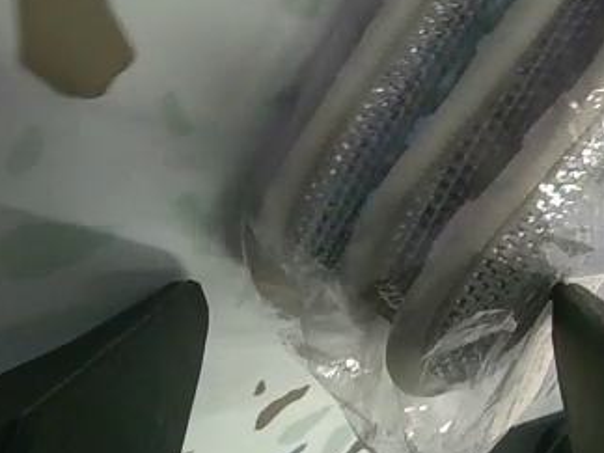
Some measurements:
> So how far away from us is the point at 163,388 in this picture? No need to be exact. Write numbers in words.
One hundred twenty-eight millimetres.
> Measure the point at 68,263 to the point at 299,17, straight line. No need to be exact. Write numbers in words.
Fifty-nine millimetres.
> Depth reading at the bag seen at 554,54? No need to be exact. Write numbers in words.
One hundred six millimetres.
